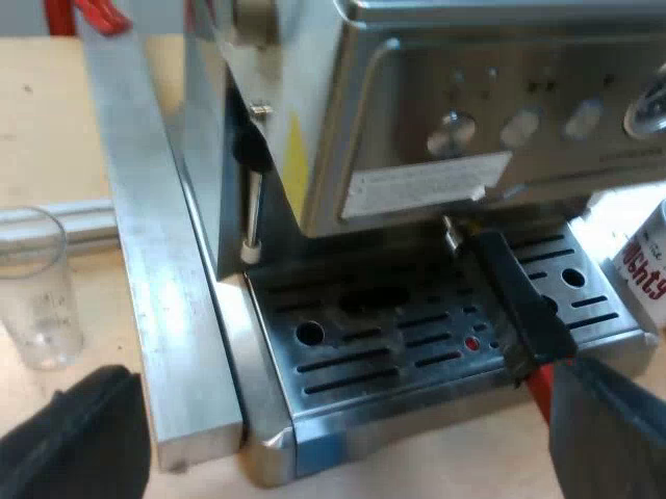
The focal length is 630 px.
Question: Please give distance of the surface at (424, 298) from the surface at (149, 188). In inches, please. Roughly is fine. Say it as you would aloud.
Answer: nine inches

Question: How far into the scene is the surface at (424, 298), counting from the camera in inches? Roughly is fine. Say it as you would aloud.
Answer: eighteen inches

Question: What distance separates the surface at (67, 171) from the camera in inches? Roughly is fine. Say it as you would aloud.
Answer: twenty-one inches

Question: Give me the range from the camera to the surface at (191, 356). In inches, please. Roughly is fine. Say it as you would aloud.
Answer: sixteen inches

Question: Say the depth of the surface at (149, 188). In inches, please. Roughly is fine. Say it as you would aloud.
Answer: nineteen inches

